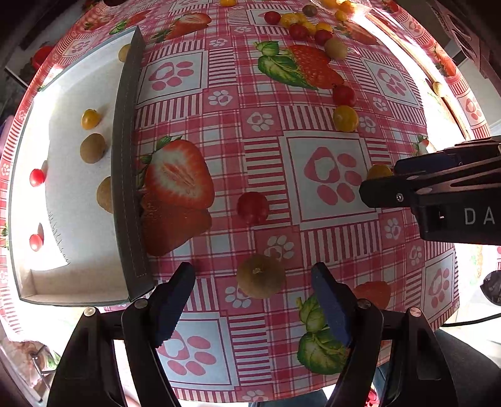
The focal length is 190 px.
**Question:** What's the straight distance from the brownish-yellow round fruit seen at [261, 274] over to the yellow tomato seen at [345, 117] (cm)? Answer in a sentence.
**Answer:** As the crow flies, the brownish-yellow round fruit seen at [261, 274] to the yellow tomato seen at [345, 117] is 12.5 centimeters.

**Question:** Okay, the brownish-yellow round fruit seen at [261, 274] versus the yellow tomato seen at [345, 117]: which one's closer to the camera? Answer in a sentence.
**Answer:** Weighing the brownish-yellow round fruit seen at [261, 274] against the yellow tomato seen at [345, 117] for camera distance, the nearer is the brownish-yellow round fruit.

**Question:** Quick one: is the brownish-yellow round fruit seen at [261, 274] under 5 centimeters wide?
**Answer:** yep

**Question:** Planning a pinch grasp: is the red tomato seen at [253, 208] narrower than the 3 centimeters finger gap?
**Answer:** yep

